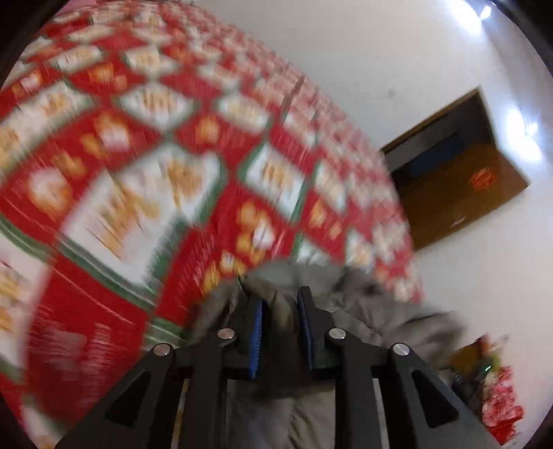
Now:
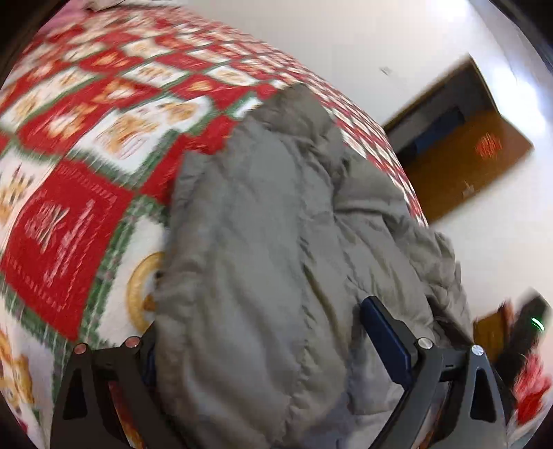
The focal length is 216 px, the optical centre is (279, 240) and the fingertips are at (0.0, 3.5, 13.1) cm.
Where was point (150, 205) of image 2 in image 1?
[168, 329]
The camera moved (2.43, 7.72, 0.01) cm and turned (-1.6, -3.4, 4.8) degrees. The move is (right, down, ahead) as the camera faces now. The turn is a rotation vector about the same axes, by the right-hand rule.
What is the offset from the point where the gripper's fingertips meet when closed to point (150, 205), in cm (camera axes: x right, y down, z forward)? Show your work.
In image 1: (168, 329)
Lens distortion: too large to triangulate
Estimated depth ≈ 11.6 cm
Right of the camera ≈ -8.0 cm
Down from the camera ≈ -2.2 cm
From the fingertips = (right, down, depth) - fingertips = (-8.0, -2.2, 11.6) - (0.0, 3.5, 13.1) = (-8.0, -5.7, -1.5) cm
Between the fingers? no
